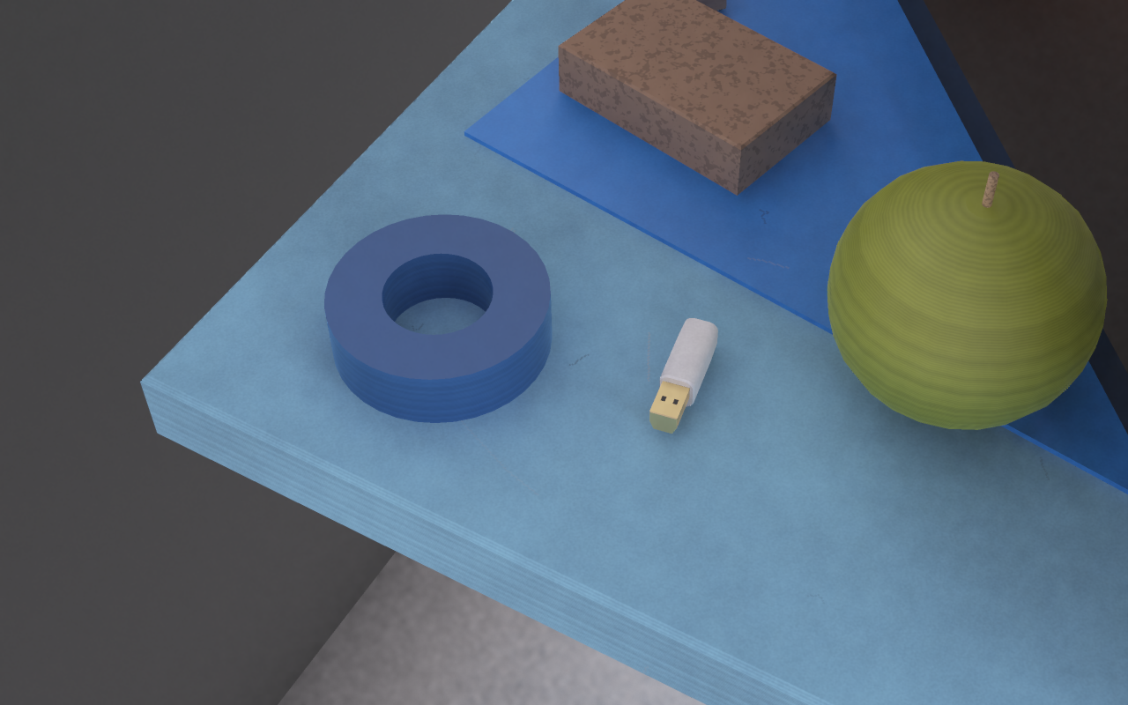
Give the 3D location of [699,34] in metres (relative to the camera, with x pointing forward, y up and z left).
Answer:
(0.533, 0.105, -0.045)

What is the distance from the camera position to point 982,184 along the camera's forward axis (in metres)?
0.416

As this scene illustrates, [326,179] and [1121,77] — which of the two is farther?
[326,179]

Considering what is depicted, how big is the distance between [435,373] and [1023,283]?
0.515 feet

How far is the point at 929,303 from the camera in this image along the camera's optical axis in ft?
1.326

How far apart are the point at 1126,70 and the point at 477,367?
243 millimetres

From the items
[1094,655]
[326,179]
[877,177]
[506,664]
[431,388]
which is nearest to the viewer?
[1094,655]

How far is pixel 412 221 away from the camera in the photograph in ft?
1.582

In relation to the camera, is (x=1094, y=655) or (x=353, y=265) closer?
(x=1094, y=655)

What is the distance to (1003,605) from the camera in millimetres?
413

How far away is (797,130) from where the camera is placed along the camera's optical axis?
0.520 metres

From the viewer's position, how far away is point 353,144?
1188 mm

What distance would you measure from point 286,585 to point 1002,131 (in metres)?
0.972

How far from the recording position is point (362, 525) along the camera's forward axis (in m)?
0.459

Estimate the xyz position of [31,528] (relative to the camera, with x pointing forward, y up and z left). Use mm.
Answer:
(1015, -111, 336)

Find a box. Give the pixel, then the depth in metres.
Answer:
(697, 86), 0.516 metres

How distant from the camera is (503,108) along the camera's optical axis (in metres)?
0.542

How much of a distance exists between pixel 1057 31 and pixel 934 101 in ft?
0.155
